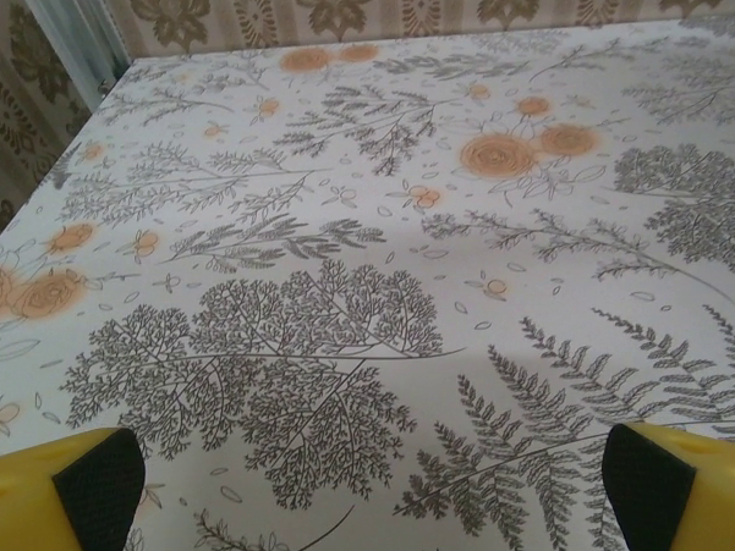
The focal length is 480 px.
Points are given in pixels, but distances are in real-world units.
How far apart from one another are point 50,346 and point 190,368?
0.228 feet

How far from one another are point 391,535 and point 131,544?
0.278ft

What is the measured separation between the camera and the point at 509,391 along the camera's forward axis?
0.175 m

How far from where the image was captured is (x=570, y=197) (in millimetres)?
239

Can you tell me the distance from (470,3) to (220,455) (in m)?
0.386

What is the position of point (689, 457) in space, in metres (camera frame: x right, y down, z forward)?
(0.050, 0.029, 0.074)

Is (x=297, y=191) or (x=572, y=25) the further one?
(x=572, y=25)

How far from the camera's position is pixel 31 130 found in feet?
1.209

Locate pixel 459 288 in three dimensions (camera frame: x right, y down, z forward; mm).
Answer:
(40, 6, 208)

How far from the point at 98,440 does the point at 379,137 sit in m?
0.239

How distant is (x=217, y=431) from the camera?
0.576 feet

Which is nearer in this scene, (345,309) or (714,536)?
(714,536)

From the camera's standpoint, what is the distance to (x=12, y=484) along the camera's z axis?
70 millimetres

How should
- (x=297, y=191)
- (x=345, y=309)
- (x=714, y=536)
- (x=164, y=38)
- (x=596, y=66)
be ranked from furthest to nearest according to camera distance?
1. (x=164, y=38)
2. (x=596, y=66)
3. (x=297, y=191)
4. (x=345, y=309)
5. (x=714, y=536)

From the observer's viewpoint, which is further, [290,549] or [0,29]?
[0,29]

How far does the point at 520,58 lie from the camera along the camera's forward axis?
13.12 inches

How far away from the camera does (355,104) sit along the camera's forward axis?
0.314 meters

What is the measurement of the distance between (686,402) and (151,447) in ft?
0.632

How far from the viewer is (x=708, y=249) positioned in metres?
0.209

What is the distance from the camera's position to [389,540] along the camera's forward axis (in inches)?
5.79

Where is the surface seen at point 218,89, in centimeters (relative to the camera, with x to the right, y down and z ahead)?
(-10.9, -13.6, 34.5)

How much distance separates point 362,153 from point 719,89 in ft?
0.720

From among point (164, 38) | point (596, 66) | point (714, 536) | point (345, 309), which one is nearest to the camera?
point (714, 536)
